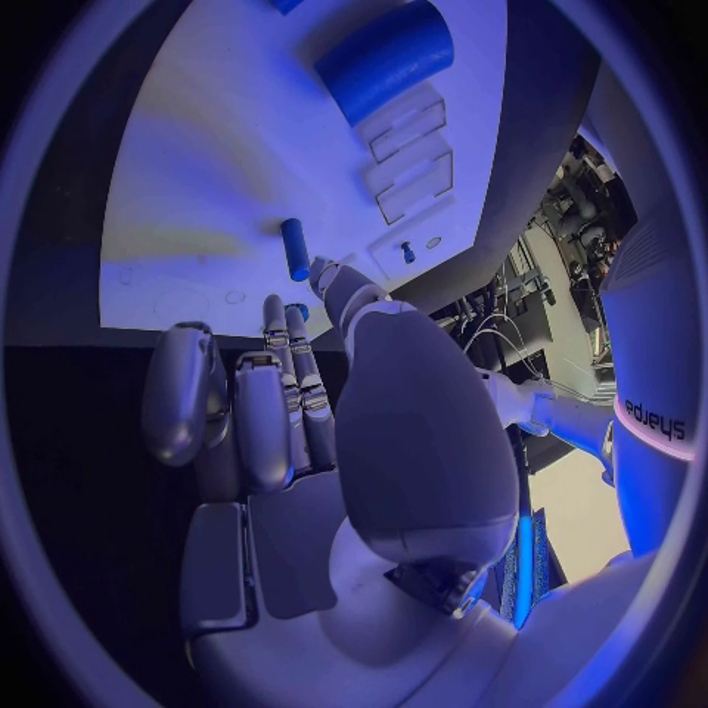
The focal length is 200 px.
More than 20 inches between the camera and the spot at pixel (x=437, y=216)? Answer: Nope
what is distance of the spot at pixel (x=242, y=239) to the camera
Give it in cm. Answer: Its depth is about 14.1 centimeters.
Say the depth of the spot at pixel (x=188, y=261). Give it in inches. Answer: I'd estimate 5.1 inches.
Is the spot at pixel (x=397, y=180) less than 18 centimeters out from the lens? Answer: Yep
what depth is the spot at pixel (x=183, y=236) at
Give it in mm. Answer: Maybe 108 millimeters.
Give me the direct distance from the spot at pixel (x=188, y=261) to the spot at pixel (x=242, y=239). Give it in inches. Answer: Roughly 2.0 inches in a straight line.
